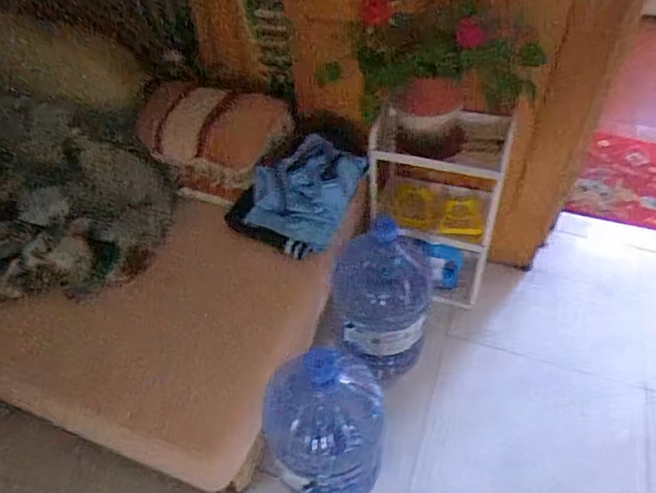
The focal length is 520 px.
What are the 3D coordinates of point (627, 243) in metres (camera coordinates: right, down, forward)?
(0.947, -0.011, 1.651)

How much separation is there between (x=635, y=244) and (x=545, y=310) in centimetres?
44.6

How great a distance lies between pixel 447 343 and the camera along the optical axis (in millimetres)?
1408

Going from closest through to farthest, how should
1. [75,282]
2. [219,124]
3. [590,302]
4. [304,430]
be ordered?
1. [304,430]
2. [75,282]
3. [219,124]
4. [590,302]

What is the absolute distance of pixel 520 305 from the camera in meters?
1.47

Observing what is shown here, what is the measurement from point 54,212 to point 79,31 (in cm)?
45.5

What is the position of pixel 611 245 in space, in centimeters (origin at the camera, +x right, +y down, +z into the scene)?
(88.9, -0.4, 163.7)

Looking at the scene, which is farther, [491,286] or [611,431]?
[491,286]

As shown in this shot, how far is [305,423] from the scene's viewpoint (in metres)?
0.97

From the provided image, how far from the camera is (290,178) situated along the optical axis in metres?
1.22

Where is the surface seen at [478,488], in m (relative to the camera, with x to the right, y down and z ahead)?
(0.375, 0.602, 1.298)

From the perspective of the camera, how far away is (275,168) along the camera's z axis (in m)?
1.22

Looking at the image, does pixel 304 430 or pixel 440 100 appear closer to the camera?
pixel 304 430

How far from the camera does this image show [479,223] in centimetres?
134.1

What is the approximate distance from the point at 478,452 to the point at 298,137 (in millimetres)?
919

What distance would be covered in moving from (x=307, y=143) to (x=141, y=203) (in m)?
0.42

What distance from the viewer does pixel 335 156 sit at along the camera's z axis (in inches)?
49.90

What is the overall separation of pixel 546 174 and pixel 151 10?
136.4 cm

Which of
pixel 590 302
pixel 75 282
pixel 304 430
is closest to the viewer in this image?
pixel 304 430

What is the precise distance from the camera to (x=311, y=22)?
47.28 inches

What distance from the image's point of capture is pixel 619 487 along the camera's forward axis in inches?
49.65

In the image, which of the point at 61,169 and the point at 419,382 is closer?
the point at 61,169

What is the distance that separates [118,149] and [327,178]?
496 millimetres
